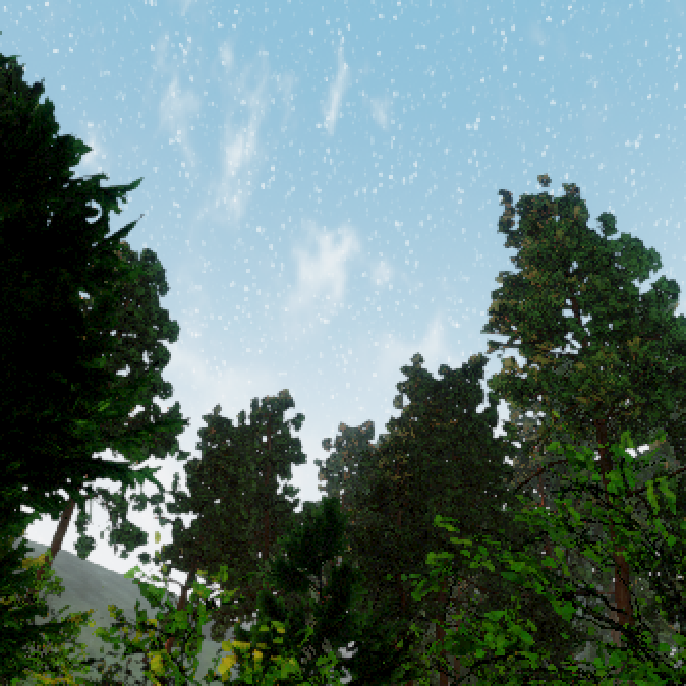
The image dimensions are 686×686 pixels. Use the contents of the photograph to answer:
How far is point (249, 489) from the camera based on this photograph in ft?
152

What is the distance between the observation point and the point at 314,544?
74.6 feet

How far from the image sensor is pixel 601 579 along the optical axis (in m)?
64.2

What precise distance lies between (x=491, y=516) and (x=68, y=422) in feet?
187

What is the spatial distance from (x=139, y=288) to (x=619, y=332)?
113ft

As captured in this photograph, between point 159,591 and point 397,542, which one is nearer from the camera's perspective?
point 159,591

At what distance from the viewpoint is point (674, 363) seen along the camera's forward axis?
1878 inches

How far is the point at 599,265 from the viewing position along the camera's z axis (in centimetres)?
5775

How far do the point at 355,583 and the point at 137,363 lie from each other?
838 inches

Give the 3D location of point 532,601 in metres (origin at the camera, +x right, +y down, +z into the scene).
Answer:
(15.78, 21.76, 54.79)

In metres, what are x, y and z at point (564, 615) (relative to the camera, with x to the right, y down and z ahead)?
(5.10, 6.32, 15.12)

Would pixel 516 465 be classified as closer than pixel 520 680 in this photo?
No

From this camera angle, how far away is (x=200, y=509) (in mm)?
41635

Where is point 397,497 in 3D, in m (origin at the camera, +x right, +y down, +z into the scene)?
(3.73, 10.75, 44.93)

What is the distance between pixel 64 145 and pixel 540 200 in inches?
2460

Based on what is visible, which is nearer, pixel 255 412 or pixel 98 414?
pixel 98 414

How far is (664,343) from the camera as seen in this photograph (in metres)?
49.9

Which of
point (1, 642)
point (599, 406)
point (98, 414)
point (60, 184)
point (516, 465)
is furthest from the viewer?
point (516, 465)

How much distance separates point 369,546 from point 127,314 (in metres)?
20.9

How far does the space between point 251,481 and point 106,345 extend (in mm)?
46571

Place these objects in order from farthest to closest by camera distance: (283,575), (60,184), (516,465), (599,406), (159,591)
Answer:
(516,465), (599,406), (283,575), (159,591), (60,184)

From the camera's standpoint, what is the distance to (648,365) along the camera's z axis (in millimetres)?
47343

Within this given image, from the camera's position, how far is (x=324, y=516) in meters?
22.8
